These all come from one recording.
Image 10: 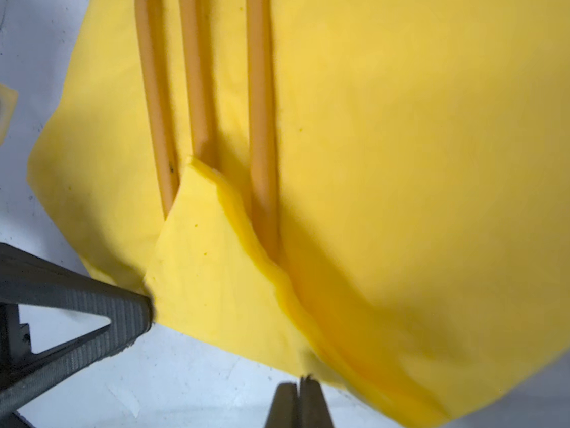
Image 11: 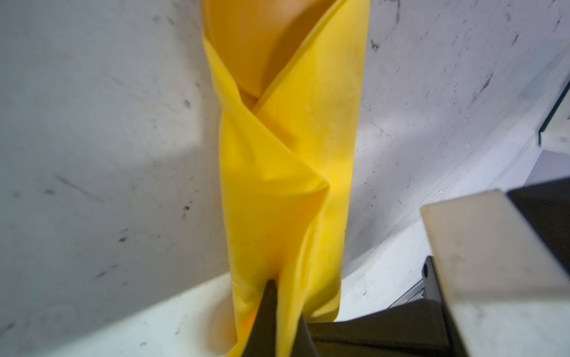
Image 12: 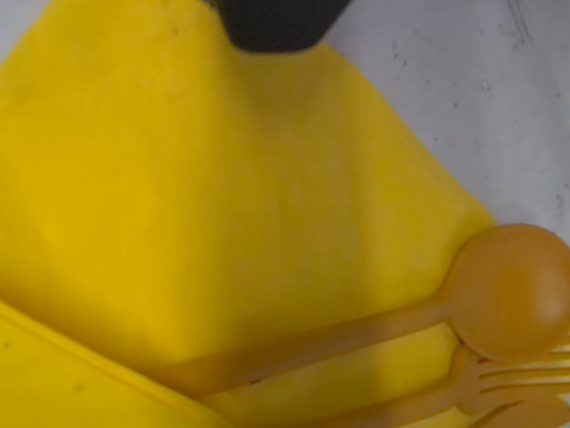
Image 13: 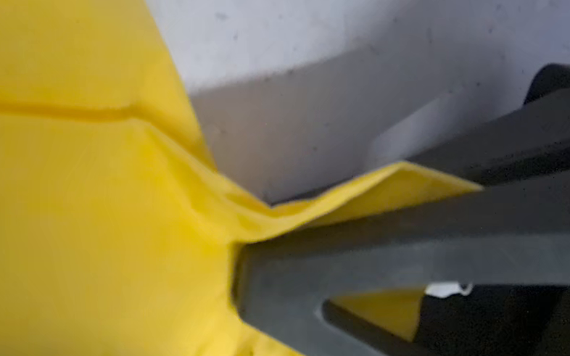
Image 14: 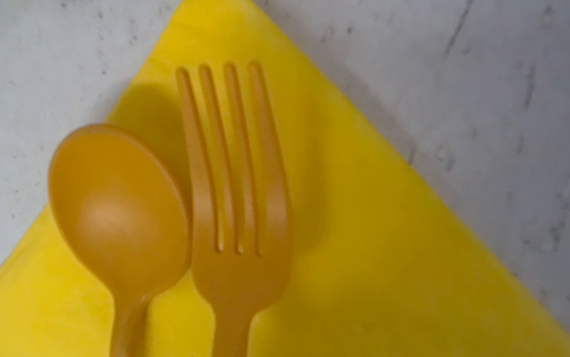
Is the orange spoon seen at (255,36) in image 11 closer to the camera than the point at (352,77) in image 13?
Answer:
yes
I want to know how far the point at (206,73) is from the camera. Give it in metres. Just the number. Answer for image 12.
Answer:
0.112
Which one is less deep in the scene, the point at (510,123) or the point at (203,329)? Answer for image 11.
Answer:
point at (203,329)
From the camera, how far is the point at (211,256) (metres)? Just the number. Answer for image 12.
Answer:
0.110
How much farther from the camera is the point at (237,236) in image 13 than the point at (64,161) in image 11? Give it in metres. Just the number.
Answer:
0.034
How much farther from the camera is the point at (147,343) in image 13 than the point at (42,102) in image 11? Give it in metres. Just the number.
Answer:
0.035
